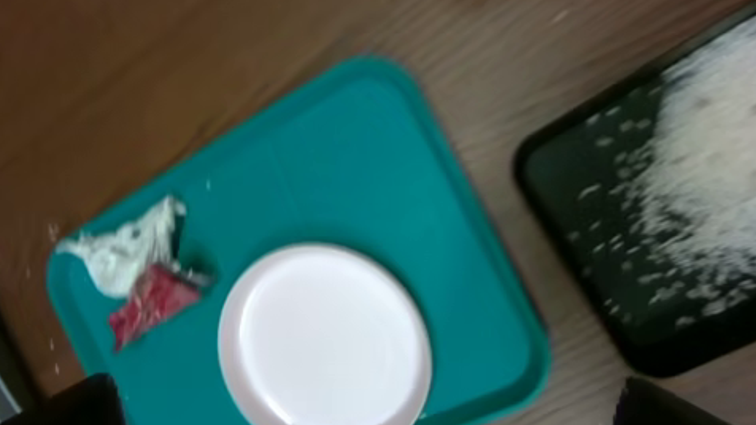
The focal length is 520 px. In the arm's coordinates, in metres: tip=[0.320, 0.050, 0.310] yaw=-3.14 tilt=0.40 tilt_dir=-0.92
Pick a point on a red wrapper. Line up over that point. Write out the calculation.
Red wrapper: at (164, 294)
Spot straight below the gripper: (468, 216)
Gap right in the picture ~ -0.265 m
Gap up in the picture ~ -0.080 m
Picture right, in the arm's axes = (cos(yaw), sin(yaw)) = (cos(-3.14), sin(-3.14)) = (-1.000, -0.002)
Picture up, in the arm's axes = (-sin(yaw), cos(yaw)) = (0.002, -1.000)
Move = gap right * picture right + gap up * picture up = -0.265 * (-1.000, -0.002) + (-0.080) * (0.002, -1.000) = (0.265, 0.081) m
New position = tip + move = (0.320, 0.050) + (0.265, 0.081) = (0.585, 0.131) m
Distance to move = sqrt(0.265**2 + 0.081**2) = 0.277 m
Lined up already (within 0.02 m)? 0.277 >= 0.02, so no
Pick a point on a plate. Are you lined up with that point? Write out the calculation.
Plate: at (326, 362)
Spot straight below the gripper: (468, 216)
Gap right in the picture ~ -0.117 m
Gap up in the picture ~ -0.134 m
Picture right, in the arm's axes = (cos(yaw), sin(yaw)) = (cos(-3.14), sin(-3.14)) = (-1.000, -0.002)
Picture up, in the arm's axes = (-sin(yaw), cos(yaw)) = (0.002, -1.000)
Move = gap right * picture right + gap up * picture up = -0.117 * (-1.000, -0.002) + (-0.134) * (0.002, -1.000) = (0.117, 0.134) m
New position = tip + move = (0.320, 0.050) + (0.117, 0.134) = (0.437, 0.184) m
Distance to move = sqrt(0.117**2 + 0.134**2) = 0.178 m
Lined up (within 0.02 m)? 0.178 >= 0.02, so no
